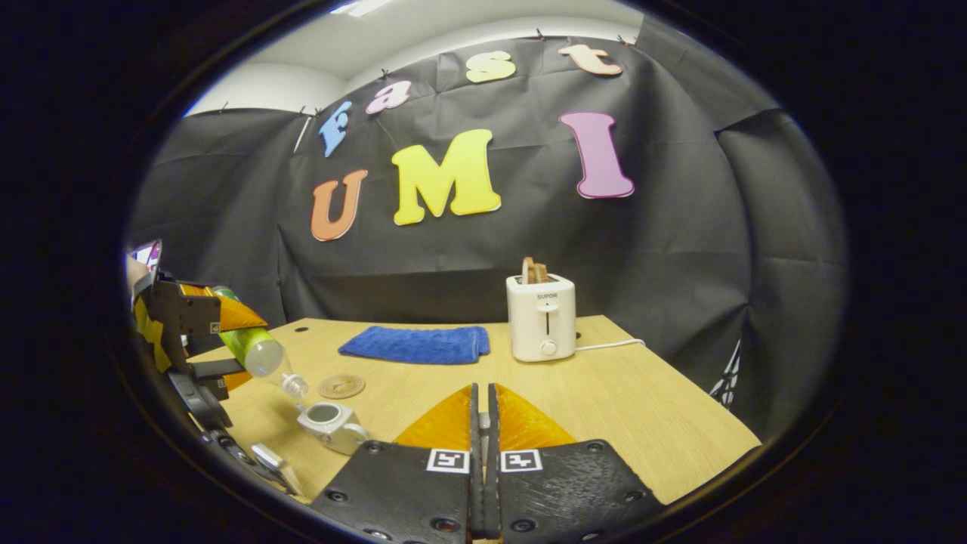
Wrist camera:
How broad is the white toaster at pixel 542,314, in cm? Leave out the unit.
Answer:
12
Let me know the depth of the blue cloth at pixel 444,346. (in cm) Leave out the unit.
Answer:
52
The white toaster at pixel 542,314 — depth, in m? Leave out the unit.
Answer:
0.41
